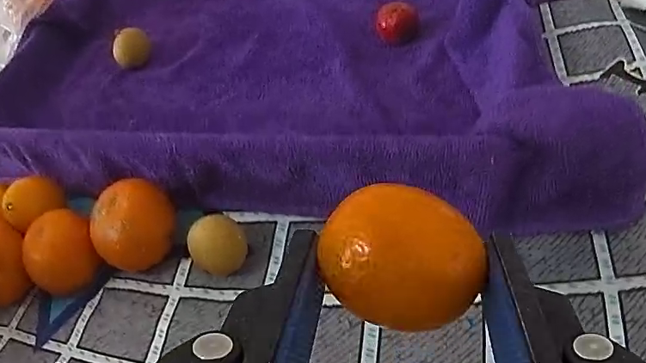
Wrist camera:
[INFO] camera-nearest of the larger orange at (399,254) and the small red fruit: larger orange
[INFO] width of the larger orange at (399,254) (centimetres): 3.5
[INFO] the purple towel z-depth (centimetres): 27.3
